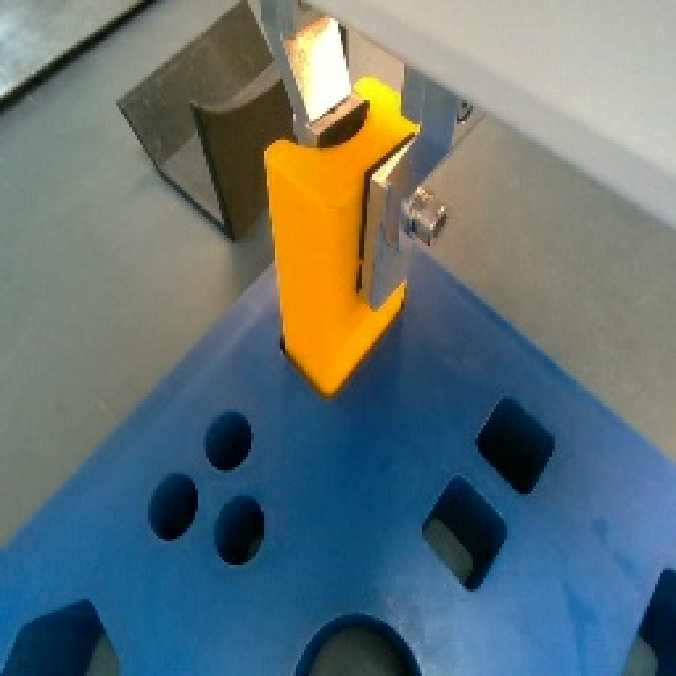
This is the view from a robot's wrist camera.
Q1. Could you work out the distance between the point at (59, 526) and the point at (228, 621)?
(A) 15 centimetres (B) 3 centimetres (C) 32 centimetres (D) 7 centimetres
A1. (D) 7 centimetres

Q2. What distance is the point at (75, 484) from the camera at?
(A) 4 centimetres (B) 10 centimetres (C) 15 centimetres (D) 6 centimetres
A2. (C) 15 centimetres

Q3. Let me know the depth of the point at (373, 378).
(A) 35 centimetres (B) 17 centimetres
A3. (B) 17 centimetres

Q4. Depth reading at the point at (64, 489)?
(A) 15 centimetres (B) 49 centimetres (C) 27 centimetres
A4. (A) 15 centimetres

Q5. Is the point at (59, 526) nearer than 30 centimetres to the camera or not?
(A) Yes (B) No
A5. (A) Yes

